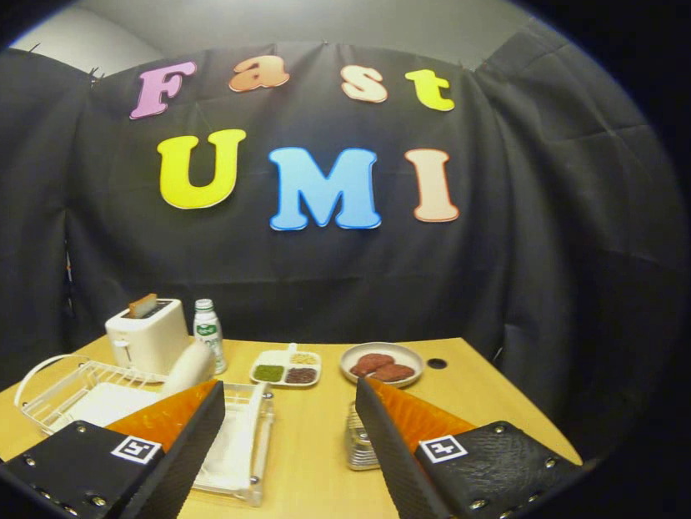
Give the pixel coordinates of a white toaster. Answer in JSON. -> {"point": [147, 336]}
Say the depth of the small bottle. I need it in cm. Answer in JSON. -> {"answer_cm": 47.9}
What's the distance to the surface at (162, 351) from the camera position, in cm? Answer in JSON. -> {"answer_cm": 44.1}
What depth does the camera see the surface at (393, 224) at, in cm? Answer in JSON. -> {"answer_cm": 90.0}
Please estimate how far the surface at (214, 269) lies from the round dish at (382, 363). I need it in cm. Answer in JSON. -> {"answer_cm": 59.1}
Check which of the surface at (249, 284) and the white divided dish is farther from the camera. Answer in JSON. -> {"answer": "surface at (249, 284)"}
